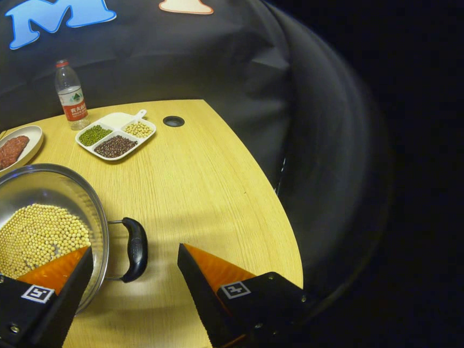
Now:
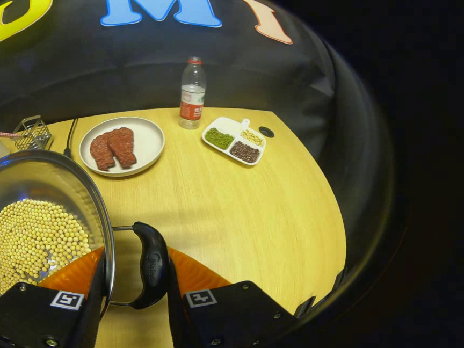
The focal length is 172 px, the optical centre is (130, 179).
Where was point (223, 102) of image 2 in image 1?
[129, 97]
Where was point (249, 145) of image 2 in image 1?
[129, 138]
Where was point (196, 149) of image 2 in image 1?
[69, 149]
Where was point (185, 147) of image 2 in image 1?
[60, 148]
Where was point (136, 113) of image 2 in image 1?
[45, 120]
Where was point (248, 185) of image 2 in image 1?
[100, 183]
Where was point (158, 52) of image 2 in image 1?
[52, 62]
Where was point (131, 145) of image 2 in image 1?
[19, 150]
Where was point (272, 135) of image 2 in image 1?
[181, 124]
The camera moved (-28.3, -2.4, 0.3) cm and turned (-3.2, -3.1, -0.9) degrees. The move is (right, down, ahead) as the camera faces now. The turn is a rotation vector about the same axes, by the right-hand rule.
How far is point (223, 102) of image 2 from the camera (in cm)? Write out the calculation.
In image 1: (129, 97)
Lens distortion: too large to triangulate
Depth by eye ~ 47.0 cm
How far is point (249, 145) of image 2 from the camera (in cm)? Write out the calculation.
In image 1: (129, 138)
Lens distortion: too large to triangulate
Depth by eye ~ 34.8 cm
